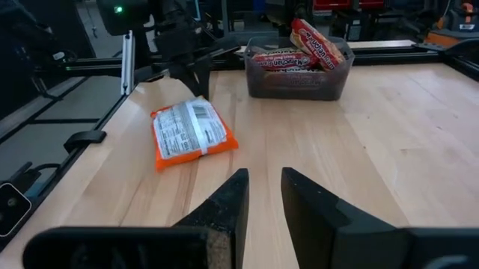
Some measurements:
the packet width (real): 102 mm
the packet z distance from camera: 343 mm
